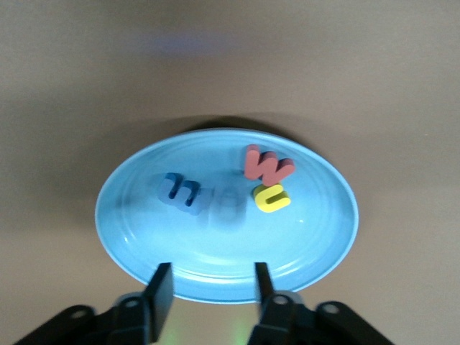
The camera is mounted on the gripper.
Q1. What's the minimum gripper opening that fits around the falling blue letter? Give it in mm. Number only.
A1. 26

